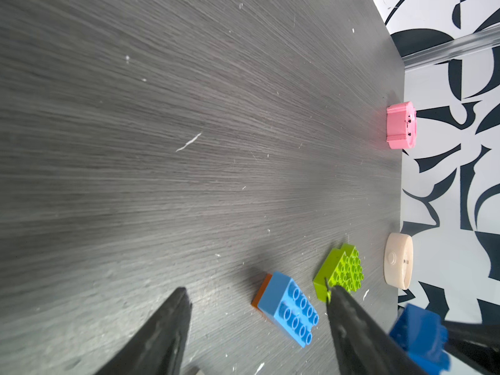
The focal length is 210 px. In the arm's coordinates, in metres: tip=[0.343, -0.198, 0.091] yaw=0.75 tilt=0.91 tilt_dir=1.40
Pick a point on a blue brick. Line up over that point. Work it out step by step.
Blue brick: pixel (284, 303)
Spot straight below the gripper: (180, 260)
Gap right in the picture ≈ 0.066 m
Gap up in the picture ≈ -0.039 m
Picture right, in the arm's axes = (cos(yaw), sin(yaw)) = (cos(0.75), sin(0.75)) = (0.732, 0.682)
Picture up, in the arm's axes = (-sin(yaw), cos(yaw)) = (-0.682, 0.732)
Move = gap right · picture right + gap up · picture up = 0.066 · (0.732, 0.682) + (-0.039) · (-0.682, 0.732) = (0.075, 0.016) m
New position = tip + move = (0.343, -0.198) + (0.075, 0.016) = (0.418, -0.182) m
Distance to move = √(0.075² + 0.016²) = 0.077 m
Already lined up (within 0.02 m)? 0.077 ≥ 0.02, so no
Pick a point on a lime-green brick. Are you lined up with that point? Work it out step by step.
Lime-green brick: pixel (340, 270)
Spot straight below the gripper: (180, 260)
Gap right in the picture ≈ 0.213 m
Gap up in the picture ≈ -0.058 m
Picture right, in the arm's axes = (cos(yaw), sin(yaw)) = (cos(0.75), sin(0.75)) = (0.732, 0.682)
Picture up, in the arm's axes = (-sin(yaw), cos(yaw)) = (-0.682, 0.732)
Move = gap right · picture right + gap up · picture up = 0.213 · (0.732, 0.682) + (-0.058) · (-0.682, 0.732) = (0.195, 0.103) m
New position = tip + move = (0.343, -0.198) + (0.195, 0.103) = (0.538, -0.095) m
Distance to move = √(0.195² + 0.103²) = 0.221 m
Lined up (within 0.02 m)? 0.221 ≥ 0.02, so no
